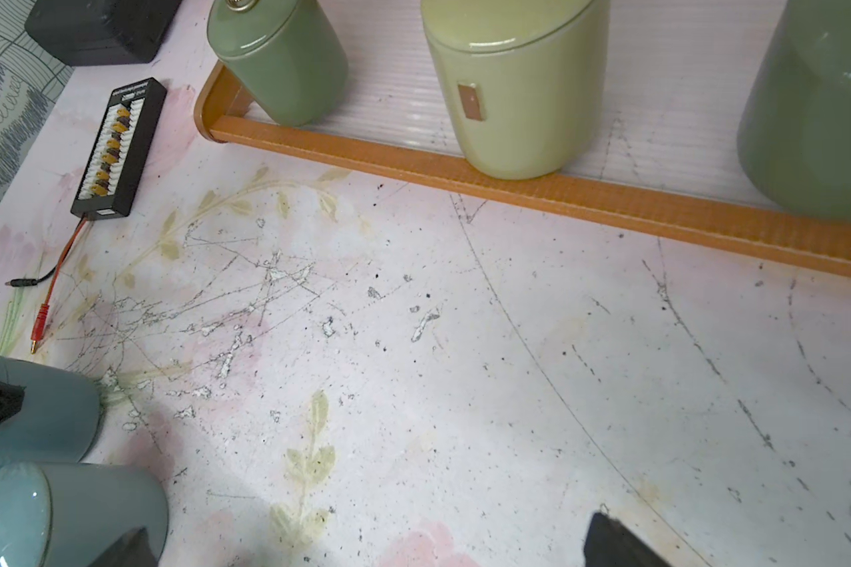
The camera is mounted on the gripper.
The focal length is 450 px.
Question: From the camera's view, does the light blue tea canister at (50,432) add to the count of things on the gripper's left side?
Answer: Yes

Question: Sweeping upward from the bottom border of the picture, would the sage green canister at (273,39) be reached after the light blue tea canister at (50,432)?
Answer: Yes

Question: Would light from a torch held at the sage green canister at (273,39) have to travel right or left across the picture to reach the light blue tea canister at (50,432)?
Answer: Left

